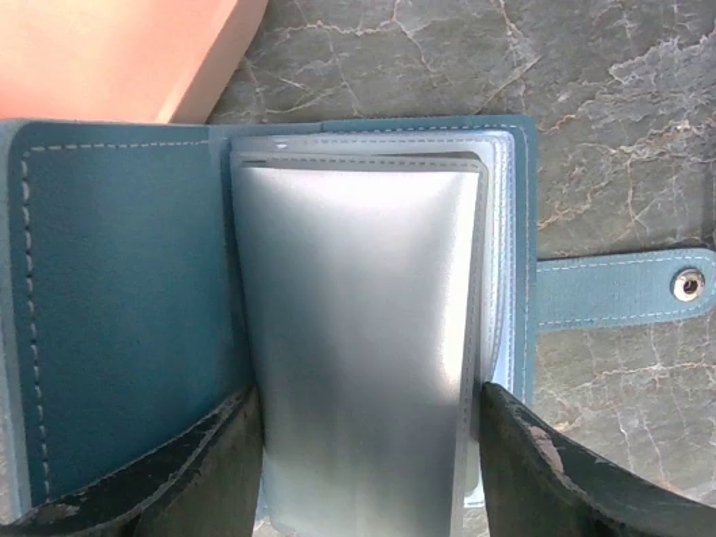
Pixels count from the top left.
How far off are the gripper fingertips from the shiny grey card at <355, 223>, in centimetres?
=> The fingertips are 4.9 centimetres from the shiny grey card at <355, 223>.
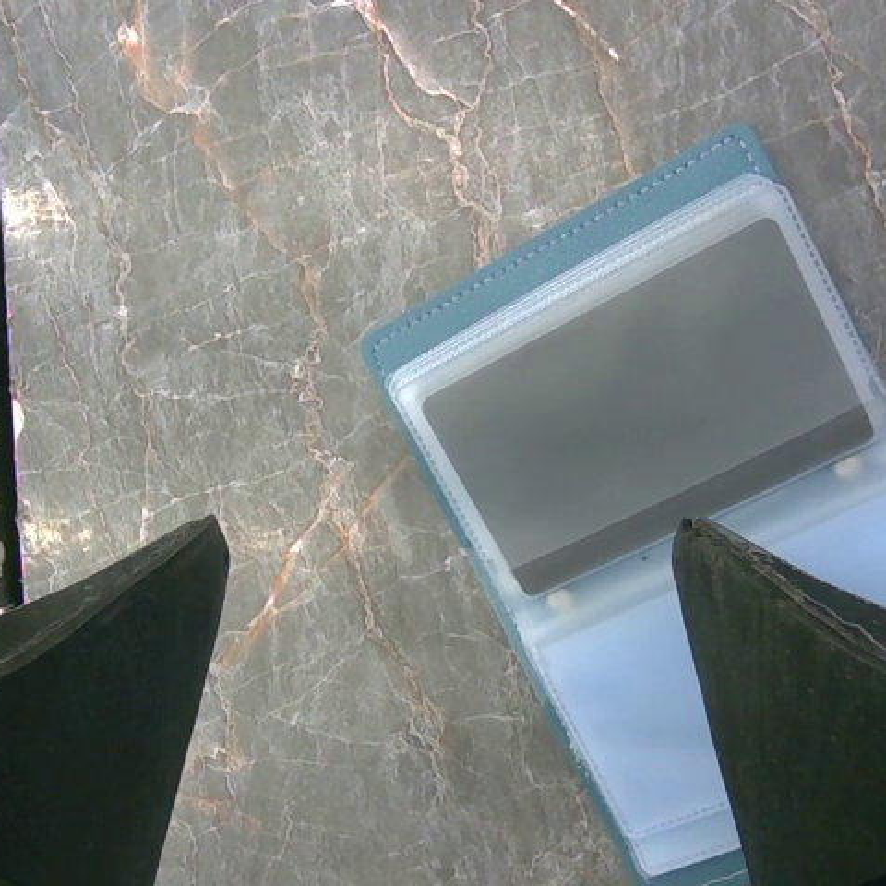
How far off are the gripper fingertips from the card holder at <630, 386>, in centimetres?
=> The fingertips are 5.6 centimetres from the card holder at <630, 386>.
